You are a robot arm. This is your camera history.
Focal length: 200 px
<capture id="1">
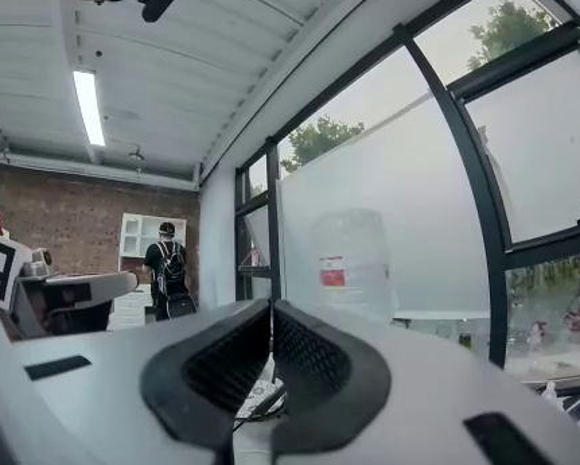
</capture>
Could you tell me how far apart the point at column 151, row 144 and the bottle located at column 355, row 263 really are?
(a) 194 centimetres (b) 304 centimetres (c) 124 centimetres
b
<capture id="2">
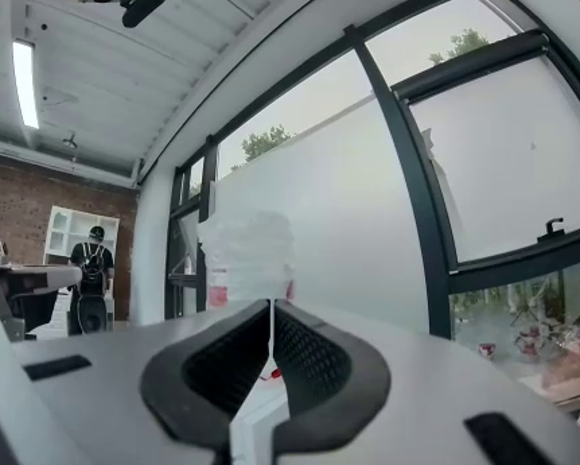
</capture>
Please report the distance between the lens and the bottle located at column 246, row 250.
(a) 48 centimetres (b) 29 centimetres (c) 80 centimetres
a
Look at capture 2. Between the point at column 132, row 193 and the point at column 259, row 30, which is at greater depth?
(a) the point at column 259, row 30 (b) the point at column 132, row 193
b
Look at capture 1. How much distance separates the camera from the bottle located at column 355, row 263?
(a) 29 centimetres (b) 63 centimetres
b
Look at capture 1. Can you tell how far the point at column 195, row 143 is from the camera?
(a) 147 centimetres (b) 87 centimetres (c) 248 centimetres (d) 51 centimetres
c
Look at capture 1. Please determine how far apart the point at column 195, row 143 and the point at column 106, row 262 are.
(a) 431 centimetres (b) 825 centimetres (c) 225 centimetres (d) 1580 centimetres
c
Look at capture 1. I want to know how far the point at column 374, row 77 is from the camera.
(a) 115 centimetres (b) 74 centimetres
a
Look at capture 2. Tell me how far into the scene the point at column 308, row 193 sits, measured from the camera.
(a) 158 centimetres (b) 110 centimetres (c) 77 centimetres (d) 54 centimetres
b
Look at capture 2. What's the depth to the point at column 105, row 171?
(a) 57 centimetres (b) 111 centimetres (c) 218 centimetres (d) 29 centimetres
c
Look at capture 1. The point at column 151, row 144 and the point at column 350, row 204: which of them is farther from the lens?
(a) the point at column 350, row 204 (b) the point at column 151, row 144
b
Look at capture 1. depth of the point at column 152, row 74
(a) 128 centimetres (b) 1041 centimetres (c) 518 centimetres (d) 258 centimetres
a
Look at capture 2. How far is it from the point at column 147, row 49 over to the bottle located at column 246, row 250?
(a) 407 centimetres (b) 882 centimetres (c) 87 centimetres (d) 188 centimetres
d
